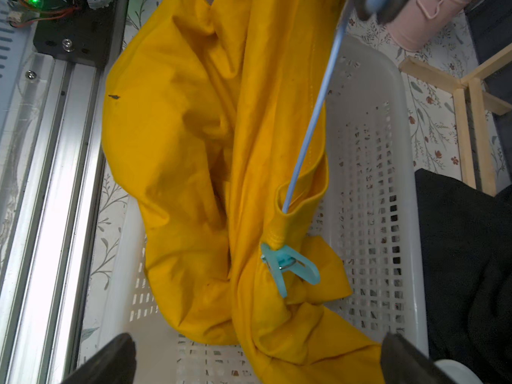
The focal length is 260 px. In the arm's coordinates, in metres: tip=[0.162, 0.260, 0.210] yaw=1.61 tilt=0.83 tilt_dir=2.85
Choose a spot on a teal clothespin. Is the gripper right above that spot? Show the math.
Teal clothespin: pixel (289, 265)
Spot straight below the gripper: (210, 316)
Error right in the image ≈ 0.041 m
Error up in the image ≈ 0.035 m
Image right, in the arm's axes = (cos(yaw), sin(yaw)) = (cos(1.61), sin(1.61)) = (-0.039, 0.999)
Image up, in the arm's axes = (-sin(yaw), cos(yaw)) = (-0.999, -0.039)
Move = error right × image right + error up × image up = 0.041 × (-0.039, 0.999) + 0.035 × (-0.999, -0.039) = (-0.037, 0.040) m
Target = tip + move = (0.162, 0.260) + (-0.037, 0.040) = (0.125, 0.300) m
Length of the move = √((-0.037)² + 0.040²) = 0.054 m
Lined up (within 0.02 m)? 0.054 ≥ 0.02, so no
